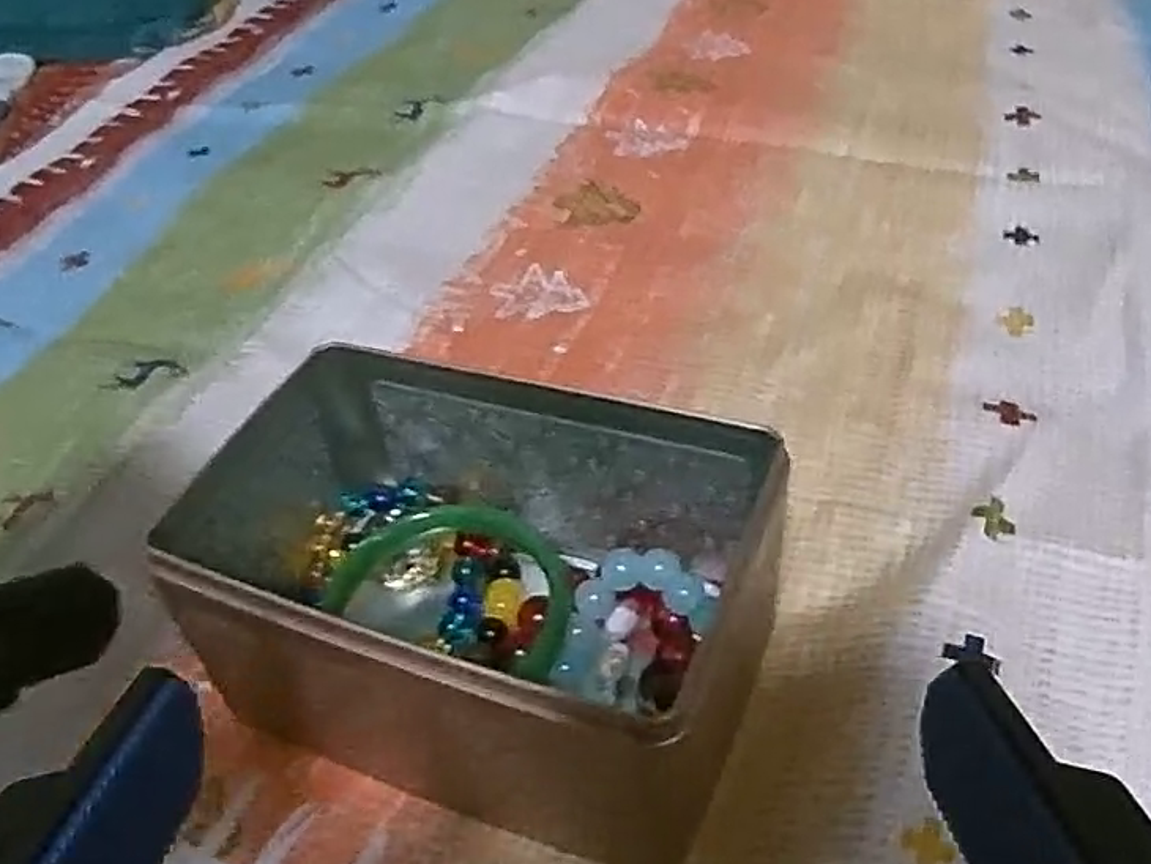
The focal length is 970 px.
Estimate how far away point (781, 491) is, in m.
0.22
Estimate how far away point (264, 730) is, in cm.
25.5
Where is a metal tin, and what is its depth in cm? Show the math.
Position in the image: (593, 472)
Opposite edges: (391, 782), (532, 385)
Apparent span = sqrt((532 - 391)^2 + (782 - 385)^2) = 421 px
Actual span ≈ 11.1 cm
Distance from the camera = focal length * actual span / apparent span = 970 * 11.1 / 421 = 25.6 cm
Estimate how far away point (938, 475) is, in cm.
29.9
